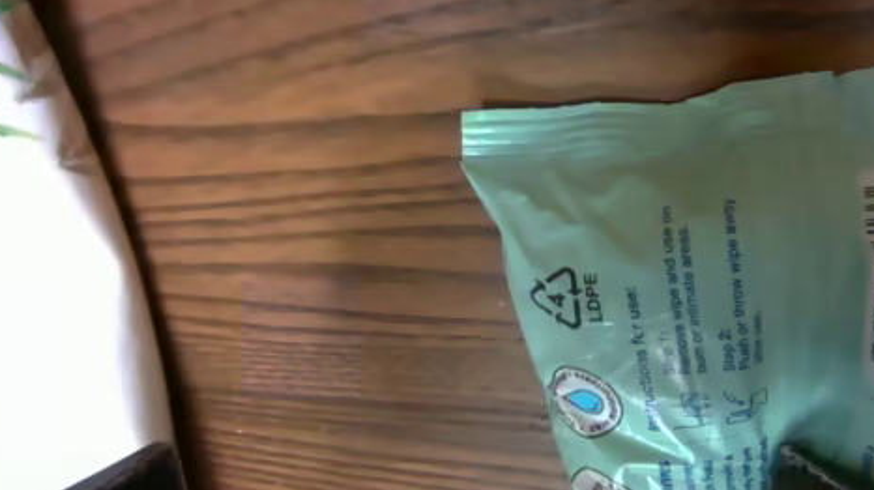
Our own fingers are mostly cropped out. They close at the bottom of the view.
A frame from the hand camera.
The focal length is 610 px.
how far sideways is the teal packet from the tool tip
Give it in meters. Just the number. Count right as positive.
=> 0.047
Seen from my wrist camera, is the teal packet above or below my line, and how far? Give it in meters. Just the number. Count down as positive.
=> -0.034
